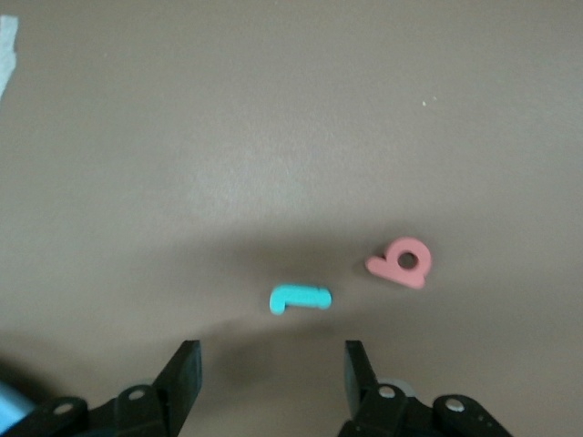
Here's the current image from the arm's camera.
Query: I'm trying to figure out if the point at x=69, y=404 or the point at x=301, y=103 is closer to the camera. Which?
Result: point at x=69, y=404
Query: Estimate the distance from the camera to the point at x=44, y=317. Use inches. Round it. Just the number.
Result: 8
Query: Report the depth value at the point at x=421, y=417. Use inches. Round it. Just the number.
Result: 4
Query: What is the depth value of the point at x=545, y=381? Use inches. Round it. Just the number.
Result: 8
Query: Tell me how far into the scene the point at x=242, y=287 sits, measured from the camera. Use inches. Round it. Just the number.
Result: 8
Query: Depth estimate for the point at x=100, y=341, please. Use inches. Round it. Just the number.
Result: 8
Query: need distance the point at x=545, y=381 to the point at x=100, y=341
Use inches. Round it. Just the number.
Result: 10
